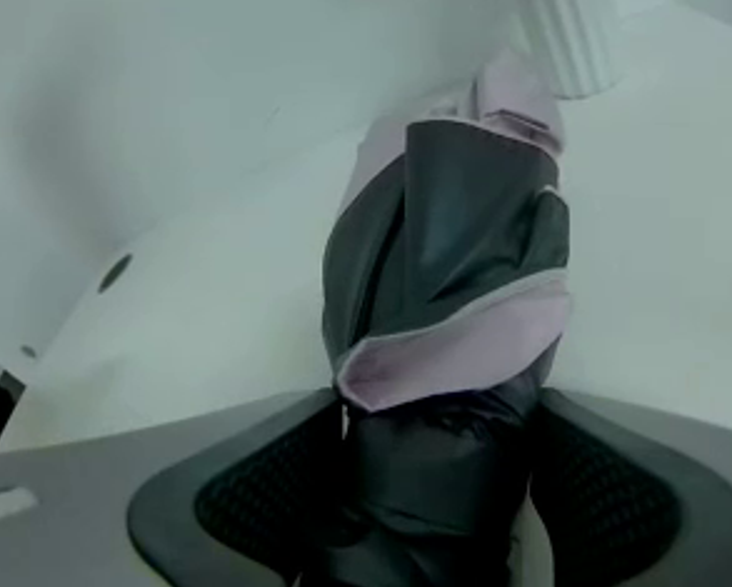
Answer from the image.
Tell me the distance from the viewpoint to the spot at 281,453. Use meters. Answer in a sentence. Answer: The spot at 281,453 has a depth from the camera of 0.092 meters.
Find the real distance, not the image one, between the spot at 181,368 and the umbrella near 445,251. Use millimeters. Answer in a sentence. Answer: Measured in 3D, the distance from the spot at 181,368 to the umbrella near 445,251 is 217 millimeters.
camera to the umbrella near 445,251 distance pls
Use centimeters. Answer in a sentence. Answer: The camera sees the umbrella near 445,251 at a depth of 9.5 centimeters.
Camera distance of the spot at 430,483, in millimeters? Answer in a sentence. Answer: From where the picture was taken, the spot at 430,483 is about 90 millimeters away.
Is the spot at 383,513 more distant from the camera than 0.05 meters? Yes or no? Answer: Yes.
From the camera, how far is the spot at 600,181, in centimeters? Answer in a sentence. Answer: The spot at 600,181 is at a depth of 15.1 centimeters.
